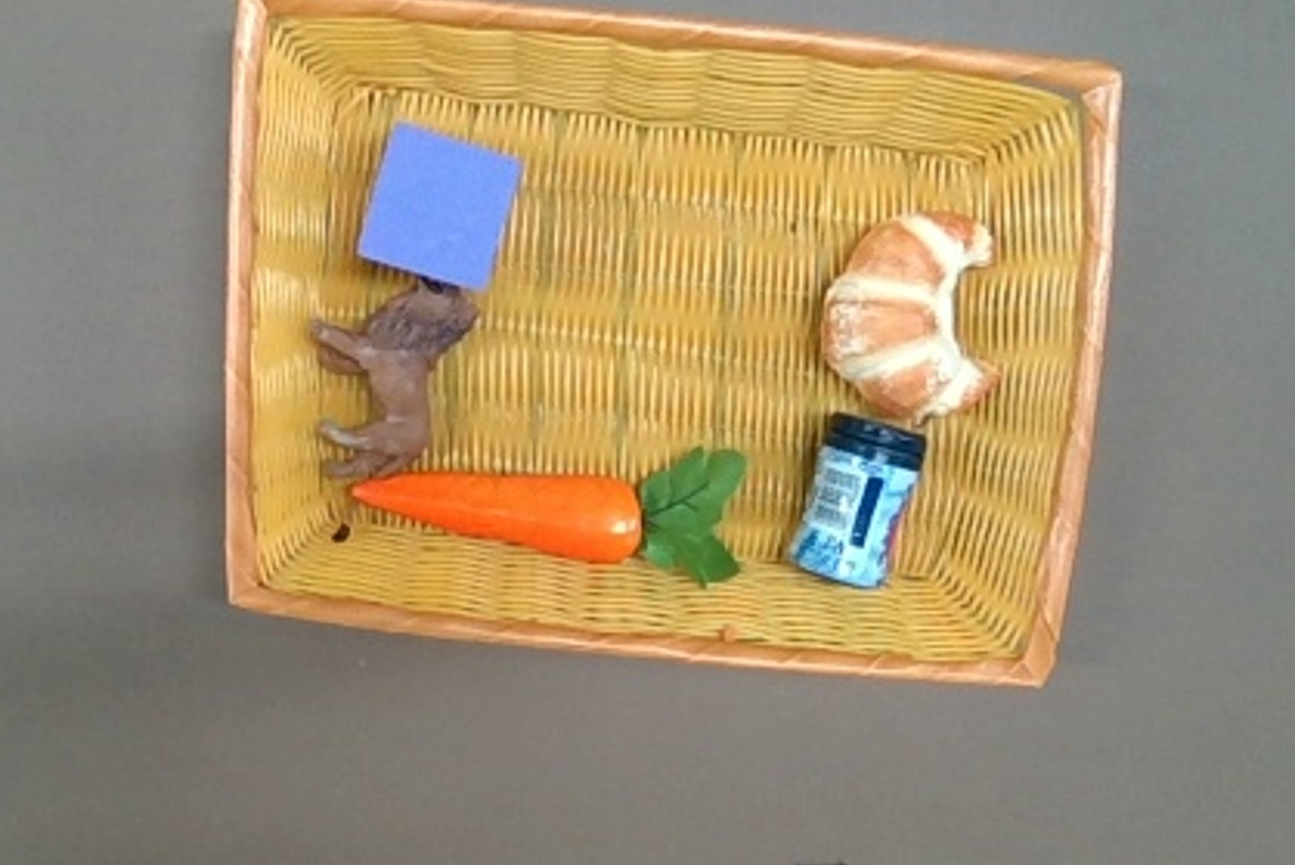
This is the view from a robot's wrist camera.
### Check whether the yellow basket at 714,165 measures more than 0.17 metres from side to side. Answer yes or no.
yes

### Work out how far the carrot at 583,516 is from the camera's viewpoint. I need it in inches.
23.1

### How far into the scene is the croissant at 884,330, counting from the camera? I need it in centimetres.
55.8

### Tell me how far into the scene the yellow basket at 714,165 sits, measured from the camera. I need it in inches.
23.2

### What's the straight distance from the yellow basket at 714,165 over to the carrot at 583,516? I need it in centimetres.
18.3

